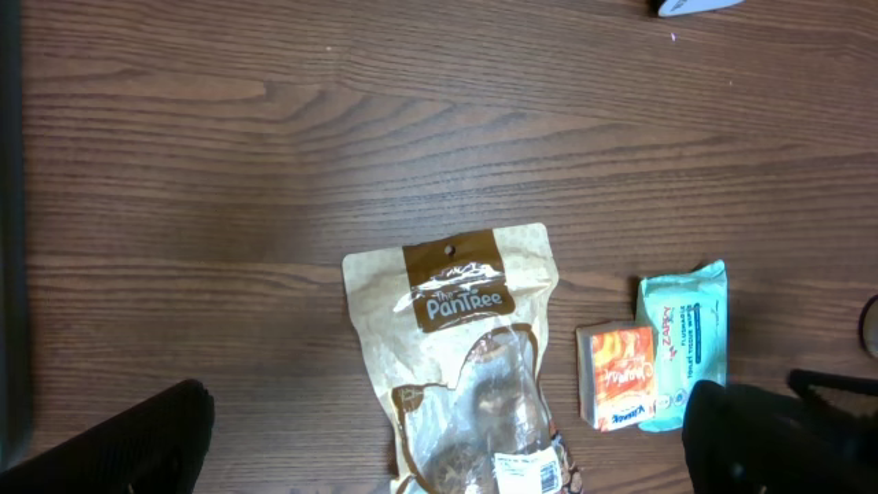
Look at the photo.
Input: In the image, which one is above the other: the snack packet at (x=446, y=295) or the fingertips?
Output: the snack packet at (x=446, y=295)
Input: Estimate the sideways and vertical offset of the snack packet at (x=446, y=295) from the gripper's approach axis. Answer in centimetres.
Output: right 0.5, down 9.3
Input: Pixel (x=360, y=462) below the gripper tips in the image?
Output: yes
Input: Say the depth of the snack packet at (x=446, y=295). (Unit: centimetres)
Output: 30.8
